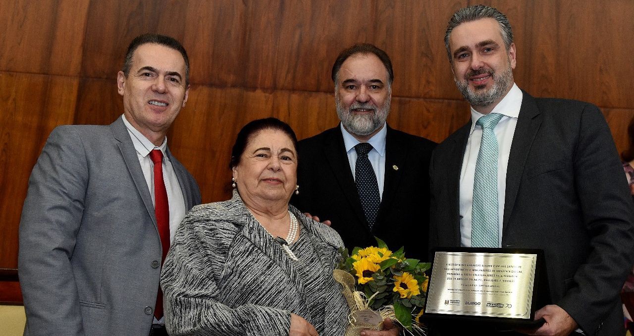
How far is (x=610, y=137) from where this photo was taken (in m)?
2.29

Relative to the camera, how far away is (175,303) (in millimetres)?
1979

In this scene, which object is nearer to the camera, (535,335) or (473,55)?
(535,335)

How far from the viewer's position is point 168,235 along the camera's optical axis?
8.00ft

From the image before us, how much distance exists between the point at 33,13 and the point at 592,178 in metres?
3.58

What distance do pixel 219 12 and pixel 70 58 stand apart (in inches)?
41.4

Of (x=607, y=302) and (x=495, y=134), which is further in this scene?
(x=495, y=134)

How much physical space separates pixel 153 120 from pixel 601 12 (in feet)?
10.6

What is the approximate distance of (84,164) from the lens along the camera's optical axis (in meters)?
2.31

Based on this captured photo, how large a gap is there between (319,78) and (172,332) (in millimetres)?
2439

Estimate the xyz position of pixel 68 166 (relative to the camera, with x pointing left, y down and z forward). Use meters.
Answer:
(0.98, 0.00, 2.27)

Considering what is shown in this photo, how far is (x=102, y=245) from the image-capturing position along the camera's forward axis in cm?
226

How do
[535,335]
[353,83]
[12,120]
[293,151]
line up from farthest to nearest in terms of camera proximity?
[12,120], [353,83], [293,151], [535,335]

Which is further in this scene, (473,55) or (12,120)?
(12,120)

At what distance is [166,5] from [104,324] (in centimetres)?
250

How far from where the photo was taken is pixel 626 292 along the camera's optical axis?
347cm

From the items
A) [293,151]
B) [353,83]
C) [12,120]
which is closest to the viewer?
[293,151]

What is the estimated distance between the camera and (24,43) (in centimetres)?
388

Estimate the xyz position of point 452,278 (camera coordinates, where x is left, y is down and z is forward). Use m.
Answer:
(-0.48, 0.39, 2.04)

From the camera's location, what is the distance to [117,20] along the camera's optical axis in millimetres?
3953

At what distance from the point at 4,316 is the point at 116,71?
1.70m

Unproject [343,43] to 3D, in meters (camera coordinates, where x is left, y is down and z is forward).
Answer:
(-0.18, -0.87, 4.05)

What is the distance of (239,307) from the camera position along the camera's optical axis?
2006 millimetres
